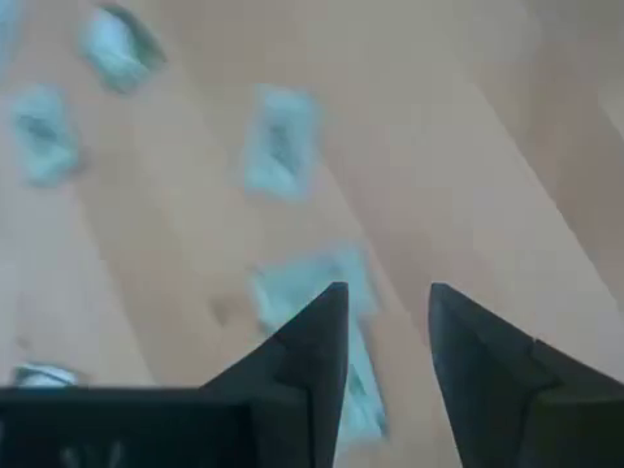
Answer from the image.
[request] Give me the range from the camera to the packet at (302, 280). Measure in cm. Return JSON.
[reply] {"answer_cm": 22.6}
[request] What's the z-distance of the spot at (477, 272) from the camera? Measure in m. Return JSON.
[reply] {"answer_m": 0.208}
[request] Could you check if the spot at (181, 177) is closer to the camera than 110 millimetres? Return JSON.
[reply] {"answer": false}
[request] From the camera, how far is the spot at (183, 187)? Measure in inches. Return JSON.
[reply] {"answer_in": 9.8}
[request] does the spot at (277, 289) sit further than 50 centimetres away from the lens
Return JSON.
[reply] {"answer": false}
